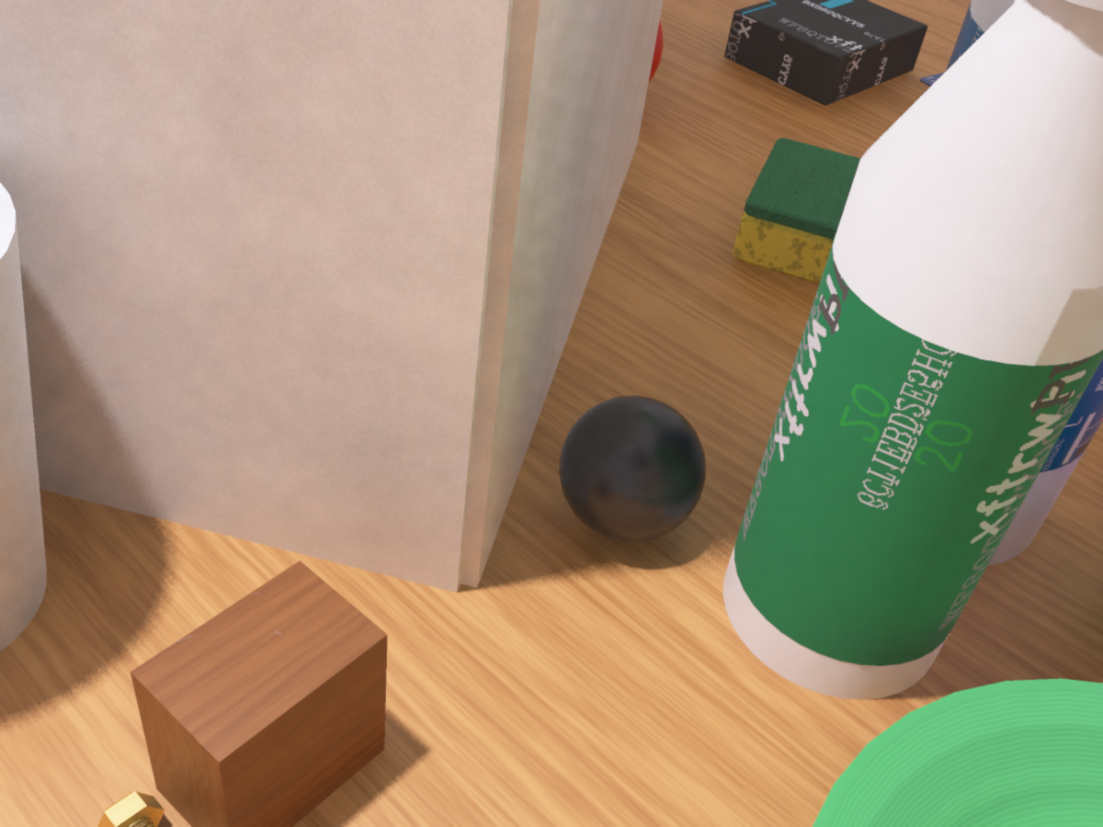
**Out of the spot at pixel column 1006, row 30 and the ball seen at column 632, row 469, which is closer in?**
The spot at pixel column 1006, row 30

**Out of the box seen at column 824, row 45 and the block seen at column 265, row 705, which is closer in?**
The block

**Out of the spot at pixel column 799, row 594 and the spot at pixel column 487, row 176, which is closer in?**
The spot at pixel column 487, row 176

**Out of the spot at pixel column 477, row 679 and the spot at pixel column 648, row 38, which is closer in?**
The spot at pixel column 477, row 679

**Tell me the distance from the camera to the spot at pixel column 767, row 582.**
Approximately 0.288 m

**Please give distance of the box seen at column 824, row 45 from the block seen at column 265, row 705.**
Approximately 0.477 m

